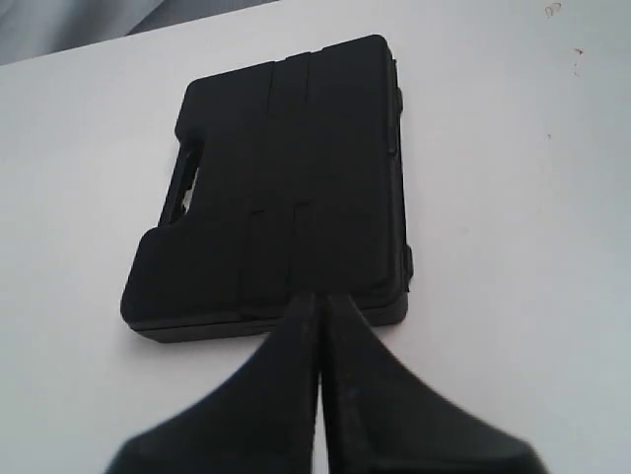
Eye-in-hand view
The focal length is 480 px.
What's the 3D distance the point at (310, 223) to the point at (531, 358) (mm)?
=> 172 millimeters
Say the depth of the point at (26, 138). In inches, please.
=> 25.7 inches
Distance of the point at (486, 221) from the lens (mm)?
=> 373 millimeters
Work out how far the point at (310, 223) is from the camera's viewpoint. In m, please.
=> 0.362 meters
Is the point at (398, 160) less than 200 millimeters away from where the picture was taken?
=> no
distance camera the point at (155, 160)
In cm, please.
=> 54.2 centimeters
